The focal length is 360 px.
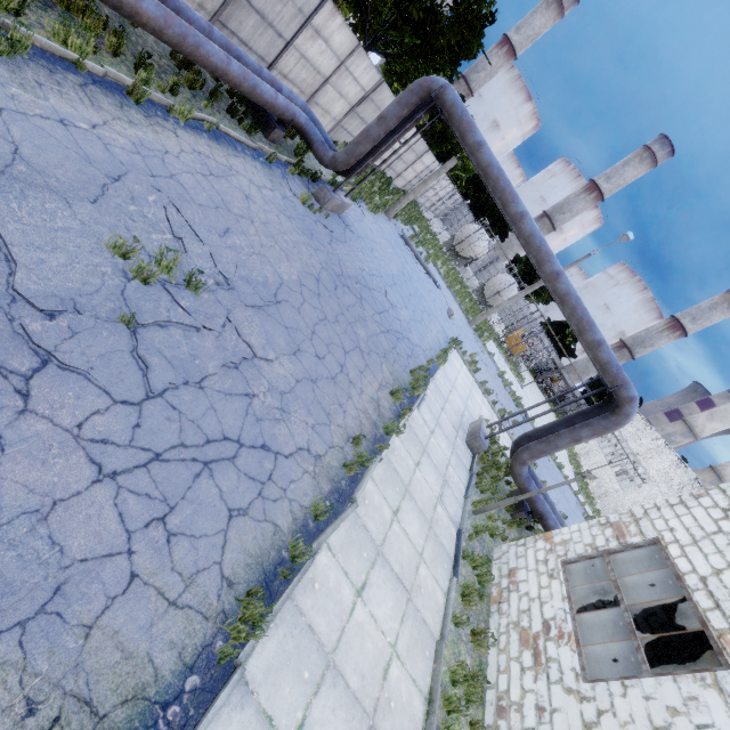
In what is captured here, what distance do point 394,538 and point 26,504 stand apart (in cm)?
561

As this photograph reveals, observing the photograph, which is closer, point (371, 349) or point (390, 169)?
point (371, 349)

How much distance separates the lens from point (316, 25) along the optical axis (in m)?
12.8

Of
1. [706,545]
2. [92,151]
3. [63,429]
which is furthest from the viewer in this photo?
[706,545]

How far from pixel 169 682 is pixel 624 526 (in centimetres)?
959

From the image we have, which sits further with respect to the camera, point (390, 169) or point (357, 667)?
point (390, 169)

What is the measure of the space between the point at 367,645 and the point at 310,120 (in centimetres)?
1532

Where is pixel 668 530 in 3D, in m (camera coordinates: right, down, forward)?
(6.56, 3.58, 7.88)

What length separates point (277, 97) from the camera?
35.1 feet

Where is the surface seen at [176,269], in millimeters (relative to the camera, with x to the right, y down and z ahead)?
(-2990, -1509, 5781)

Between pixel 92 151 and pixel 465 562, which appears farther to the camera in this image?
pixel 465 562

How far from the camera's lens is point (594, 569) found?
30.8 ft

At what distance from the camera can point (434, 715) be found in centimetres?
546

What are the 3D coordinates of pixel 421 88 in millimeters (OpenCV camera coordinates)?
(1683, -8247, 10883)

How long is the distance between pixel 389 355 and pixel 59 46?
9389 millimetres

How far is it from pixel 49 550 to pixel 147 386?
6.33 ft

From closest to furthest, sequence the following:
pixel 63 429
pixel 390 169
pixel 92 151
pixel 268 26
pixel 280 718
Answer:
pixel 63 429 → pixel 280 718 → pixel 92 151 → pixel 268 26 → pixel 390 169

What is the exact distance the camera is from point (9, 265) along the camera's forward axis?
154 inches

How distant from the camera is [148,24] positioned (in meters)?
7.07

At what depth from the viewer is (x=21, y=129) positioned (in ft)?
15.9

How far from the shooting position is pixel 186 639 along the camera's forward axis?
356cm

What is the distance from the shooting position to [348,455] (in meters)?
7.12

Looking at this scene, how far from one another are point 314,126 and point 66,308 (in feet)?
36.9
